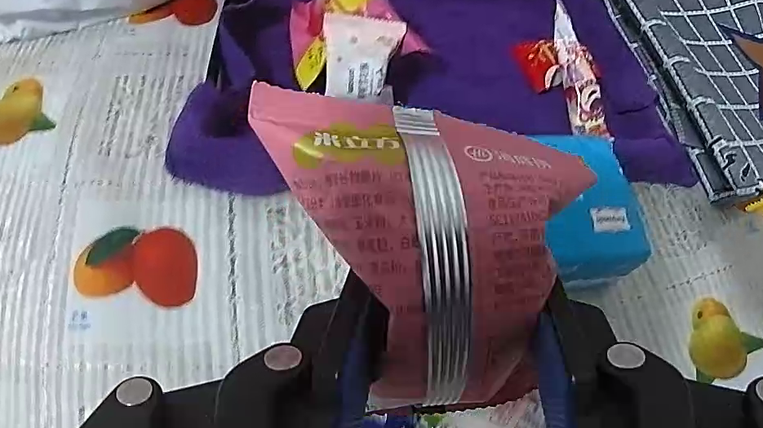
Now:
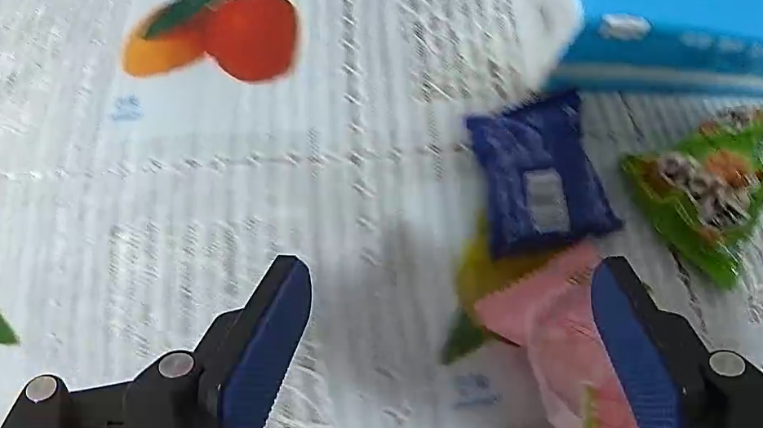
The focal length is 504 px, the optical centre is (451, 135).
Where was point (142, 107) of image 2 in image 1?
[90, 319]
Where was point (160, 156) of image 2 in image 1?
[106, 359]
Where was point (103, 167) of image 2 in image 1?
[68, 363]
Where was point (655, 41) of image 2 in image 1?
hidden
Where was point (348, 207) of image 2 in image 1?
hidden
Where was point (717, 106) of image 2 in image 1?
hidden
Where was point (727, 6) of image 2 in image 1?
hidden
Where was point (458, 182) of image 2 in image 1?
hidden
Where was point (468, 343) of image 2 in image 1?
out of view
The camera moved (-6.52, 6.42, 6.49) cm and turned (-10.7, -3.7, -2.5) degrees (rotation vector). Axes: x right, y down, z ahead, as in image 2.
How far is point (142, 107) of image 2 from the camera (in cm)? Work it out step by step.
In image 1: (90, 319)
Lens distortion: too large to triangulate
Depth by eye ≈ 17.7 cm
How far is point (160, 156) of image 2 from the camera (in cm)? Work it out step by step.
In image 1: (106, 359)
Lens distortion: too large to triangulate
Depth by eye ≈ 17.0 cm
